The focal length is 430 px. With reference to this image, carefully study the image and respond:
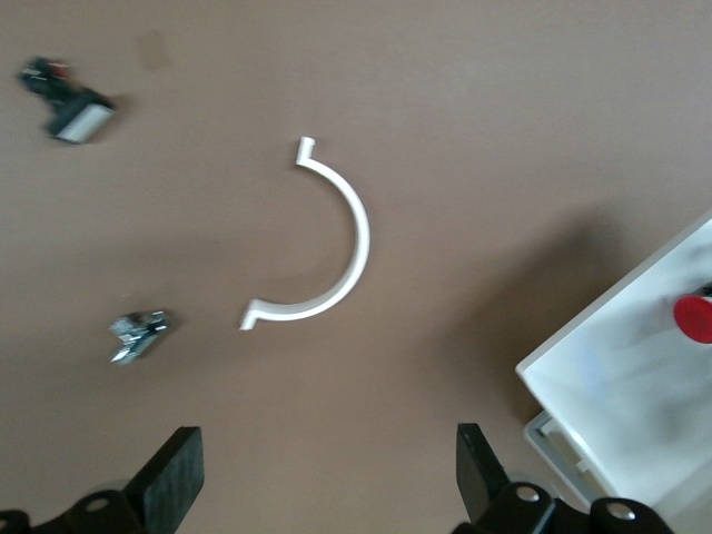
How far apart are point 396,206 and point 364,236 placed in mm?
47

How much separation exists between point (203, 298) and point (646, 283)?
0.394m

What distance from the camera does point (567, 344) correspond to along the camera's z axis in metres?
0.337

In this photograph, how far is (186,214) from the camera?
0.407 meters

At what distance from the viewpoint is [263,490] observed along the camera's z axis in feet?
1.633

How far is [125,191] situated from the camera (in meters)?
0.393

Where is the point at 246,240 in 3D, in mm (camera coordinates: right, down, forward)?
(-111, -30, 423)

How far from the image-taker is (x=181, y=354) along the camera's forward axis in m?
0.441

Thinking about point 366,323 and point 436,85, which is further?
point 366,323

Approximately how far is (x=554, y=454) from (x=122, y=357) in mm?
474

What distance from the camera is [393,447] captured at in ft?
1.685

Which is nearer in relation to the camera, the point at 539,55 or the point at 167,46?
the point at 167,46

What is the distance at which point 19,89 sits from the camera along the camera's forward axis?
35.9 cm

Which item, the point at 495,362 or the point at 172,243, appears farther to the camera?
the point at 495,362

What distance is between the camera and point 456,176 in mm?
442

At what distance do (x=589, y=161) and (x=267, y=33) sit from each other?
351 millimetres

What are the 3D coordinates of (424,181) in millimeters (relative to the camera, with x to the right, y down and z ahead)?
(66, -91, 438)
